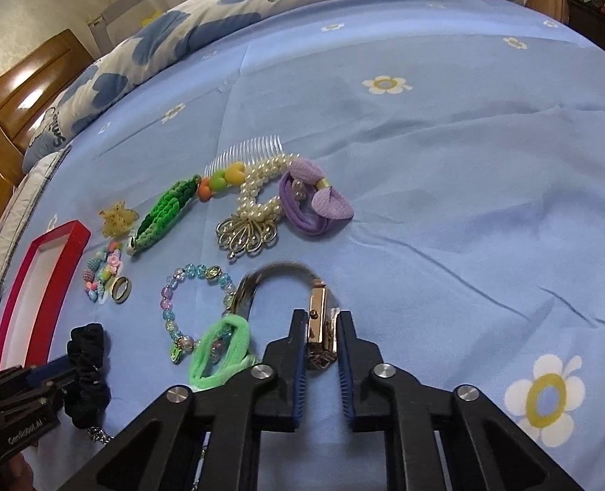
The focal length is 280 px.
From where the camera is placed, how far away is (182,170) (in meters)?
0.26

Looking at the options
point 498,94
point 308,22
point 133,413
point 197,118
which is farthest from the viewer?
point 308,22

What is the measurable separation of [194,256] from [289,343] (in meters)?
0.12

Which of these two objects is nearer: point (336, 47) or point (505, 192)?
point (505, 192)

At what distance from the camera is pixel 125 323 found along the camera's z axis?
6.95 inches

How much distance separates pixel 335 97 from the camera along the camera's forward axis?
25.2 cm

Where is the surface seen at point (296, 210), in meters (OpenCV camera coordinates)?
(-0.004, -0.021, 0.169)

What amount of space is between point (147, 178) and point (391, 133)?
26.9 centimetres

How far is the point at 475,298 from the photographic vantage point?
11.5cm

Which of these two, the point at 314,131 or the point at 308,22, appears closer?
the point at 314,131

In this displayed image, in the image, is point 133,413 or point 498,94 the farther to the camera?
point 498,94

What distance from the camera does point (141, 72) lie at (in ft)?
2.03

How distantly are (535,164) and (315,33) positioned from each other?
1.525ft

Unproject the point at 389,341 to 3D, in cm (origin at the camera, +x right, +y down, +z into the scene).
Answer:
(4.0, 4.5, 11.9)

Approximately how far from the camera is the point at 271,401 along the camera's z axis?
70 mm

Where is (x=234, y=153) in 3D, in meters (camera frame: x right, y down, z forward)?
(-0.064, -0.086, 0.245)

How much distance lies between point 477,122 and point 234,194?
8.40 inches

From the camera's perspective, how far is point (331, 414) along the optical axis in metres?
0.11

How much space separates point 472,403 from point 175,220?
23.7cm

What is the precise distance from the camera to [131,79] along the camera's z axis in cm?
62.3

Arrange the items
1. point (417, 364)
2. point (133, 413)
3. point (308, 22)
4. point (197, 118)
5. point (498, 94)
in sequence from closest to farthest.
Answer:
point (417, 364) < point (133, 413) < point (498, 94) < point (197, 118) < point (308, 22)

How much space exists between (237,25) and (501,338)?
849mm

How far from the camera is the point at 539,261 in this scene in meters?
0.11
